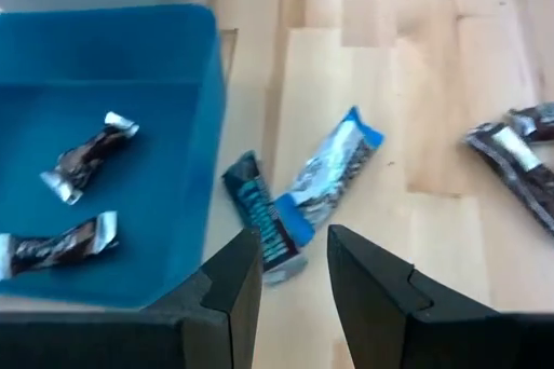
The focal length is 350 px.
Question: how far to the teal rectangular plastic tray seen at (26, 73) from gripper tips in each direction
Answer: I'd say 0.212 m to the left, 0.038 m up and 0.210 m forward.

